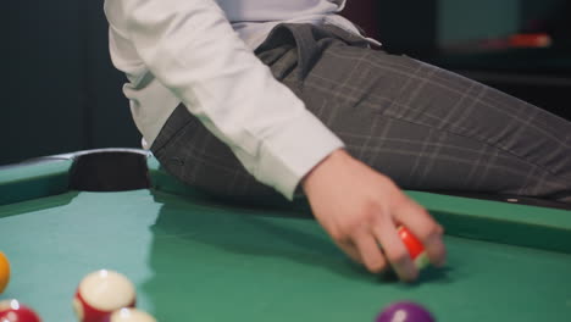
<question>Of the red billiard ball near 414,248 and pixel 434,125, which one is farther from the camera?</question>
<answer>pixel 434,125</answer>
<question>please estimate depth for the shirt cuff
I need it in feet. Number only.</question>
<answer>4.4</answer>
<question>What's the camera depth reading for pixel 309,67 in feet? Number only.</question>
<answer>5.6</answer>
